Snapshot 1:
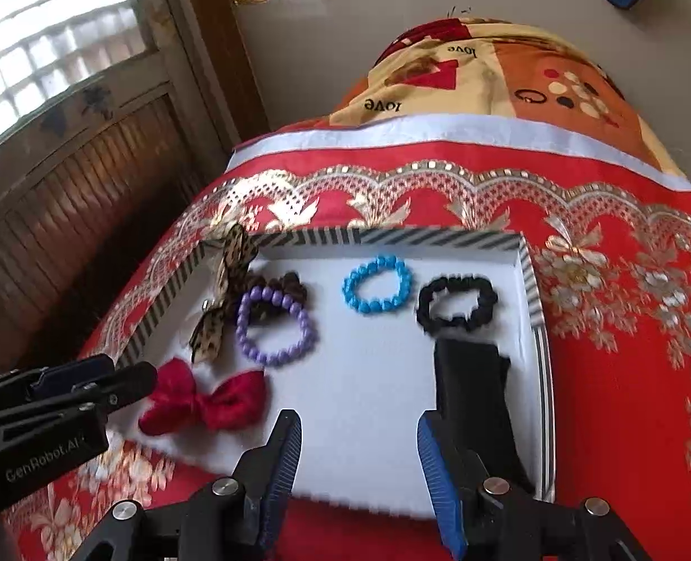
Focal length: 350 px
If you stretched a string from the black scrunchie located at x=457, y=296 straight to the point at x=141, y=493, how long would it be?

0.300 metres

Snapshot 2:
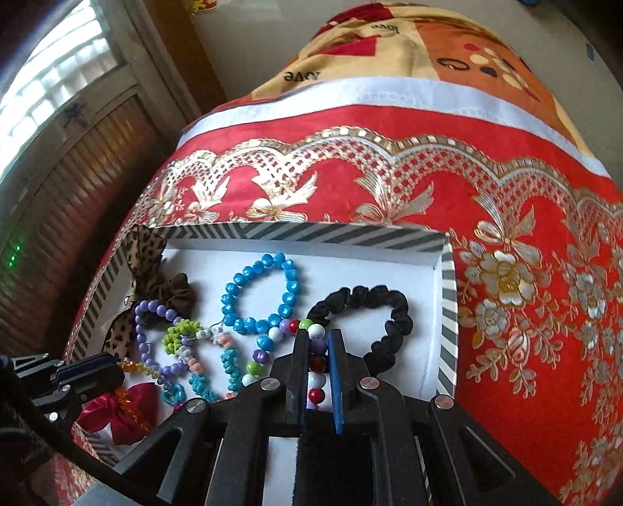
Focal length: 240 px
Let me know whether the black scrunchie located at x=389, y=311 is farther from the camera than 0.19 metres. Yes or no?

No

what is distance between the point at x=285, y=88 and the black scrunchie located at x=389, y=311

0.317 metres

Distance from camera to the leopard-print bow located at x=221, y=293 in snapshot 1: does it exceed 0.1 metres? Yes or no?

Yes

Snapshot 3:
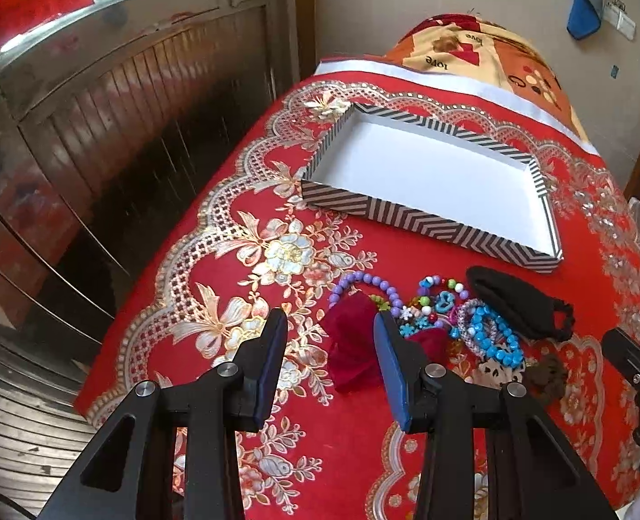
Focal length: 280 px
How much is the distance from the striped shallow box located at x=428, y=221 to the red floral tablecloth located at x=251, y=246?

0.191 metres

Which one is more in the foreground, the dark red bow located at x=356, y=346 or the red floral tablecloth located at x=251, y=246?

The dark red bow

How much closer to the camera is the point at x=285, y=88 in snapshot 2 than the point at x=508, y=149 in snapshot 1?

0.103 metres

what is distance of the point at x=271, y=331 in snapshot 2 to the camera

0.149 metres

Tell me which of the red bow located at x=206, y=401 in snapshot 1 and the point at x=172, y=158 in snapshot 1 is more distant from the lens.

The point at x=172, y=158 in snapshot 1

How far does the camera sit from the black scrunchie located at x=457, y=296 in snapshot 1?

0.273 metres

